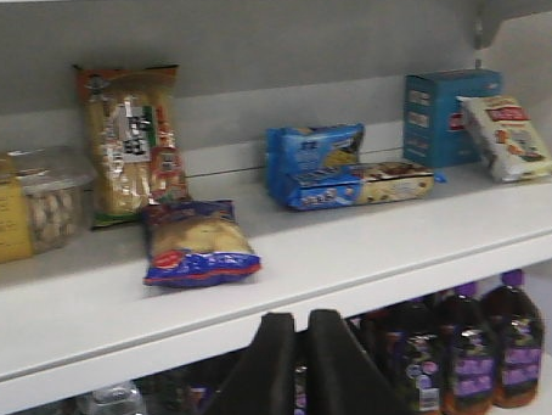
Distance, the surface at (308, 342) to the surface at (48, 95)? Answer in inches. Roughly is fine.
29in.
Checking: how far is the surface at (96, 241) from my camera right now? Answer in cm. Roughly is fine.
73cm.
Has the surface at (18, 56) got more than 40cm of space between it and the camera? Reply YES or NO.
YES.
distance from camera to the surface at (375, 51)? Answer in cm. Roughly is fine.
95cm.
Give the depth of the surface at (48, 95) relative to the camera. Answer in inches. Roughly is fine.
30in.
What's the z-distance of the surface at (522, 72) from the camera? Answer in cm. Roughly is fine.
115cm.
